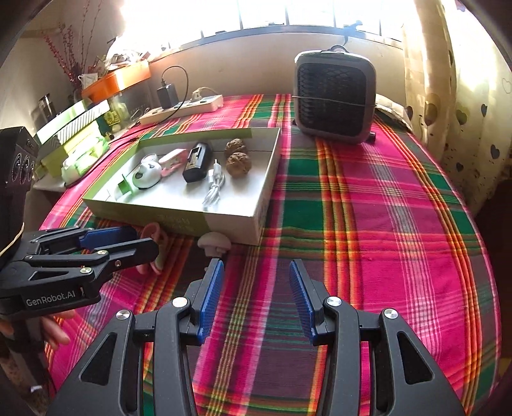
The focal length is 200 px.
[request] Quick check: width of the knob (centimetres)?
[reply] 2.1 cm
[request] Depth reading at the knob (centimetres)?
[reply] 14.0 cm
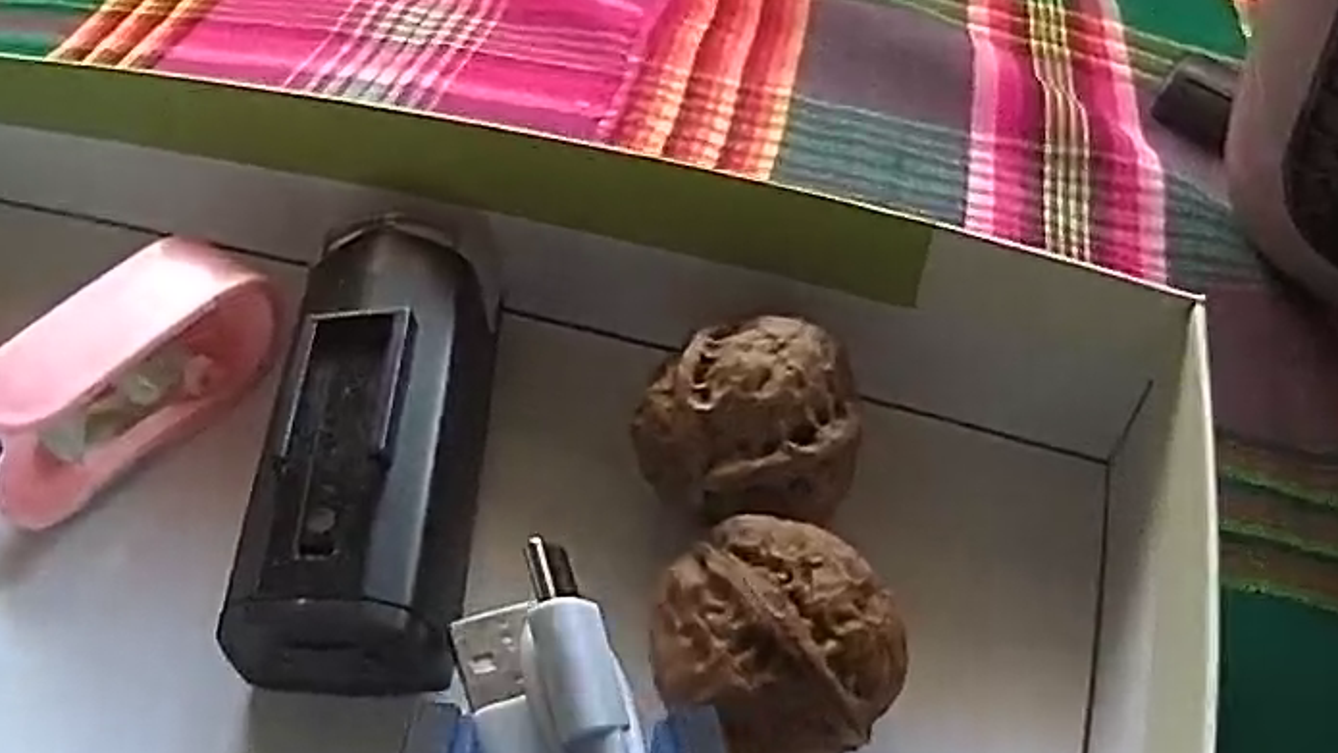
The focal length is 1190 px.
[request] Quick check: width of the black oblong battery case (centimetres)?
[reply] 2.7 cm
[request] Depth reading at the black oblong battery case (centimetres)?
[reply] 13.9 cm
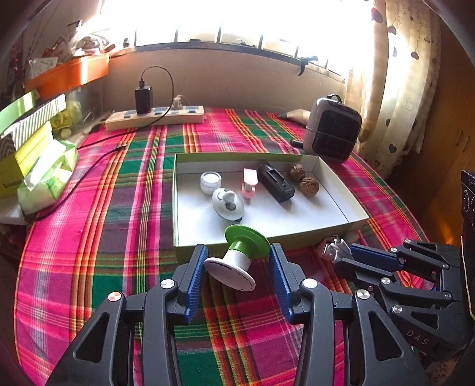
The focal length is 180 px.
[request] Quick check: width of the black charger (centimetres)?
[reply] 2.9 cm
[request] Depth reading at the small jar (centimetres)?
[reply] 22.5 cm
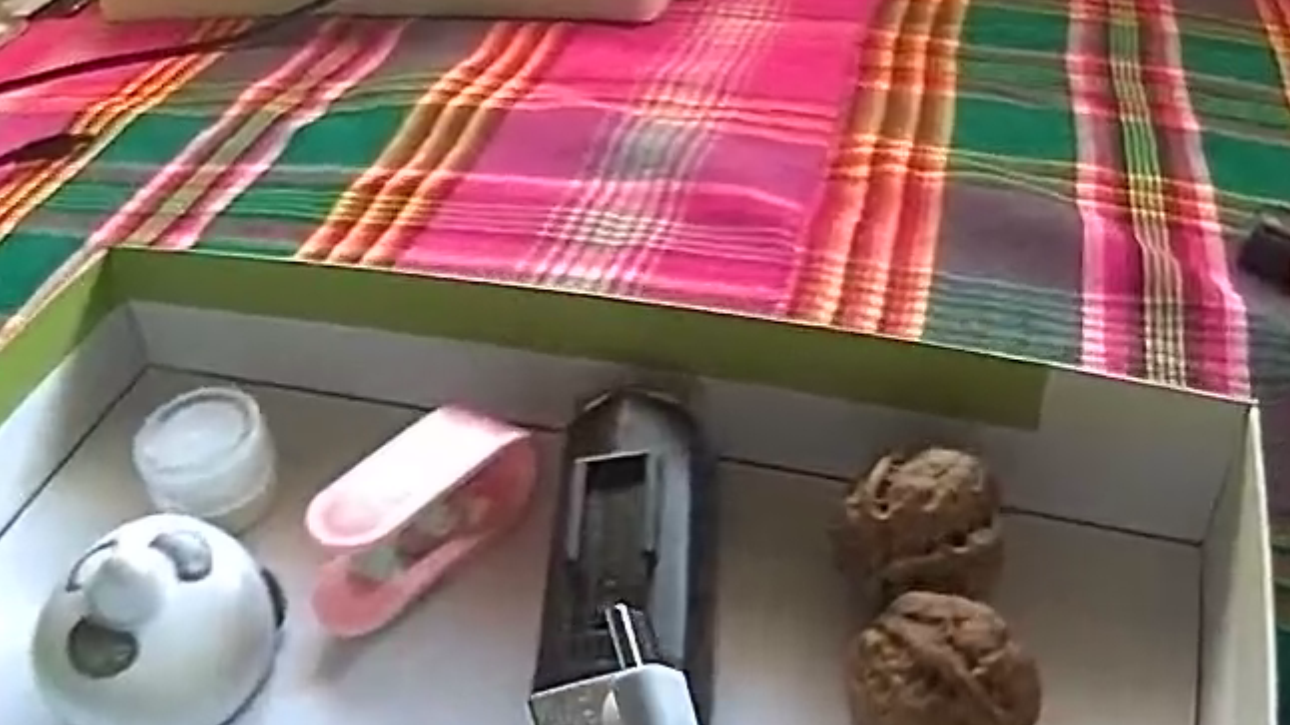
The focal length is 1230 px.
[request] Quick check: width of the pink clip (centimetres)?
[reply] 2.5 cm
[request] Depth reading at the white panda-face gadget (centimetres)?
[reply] 19.4 cm
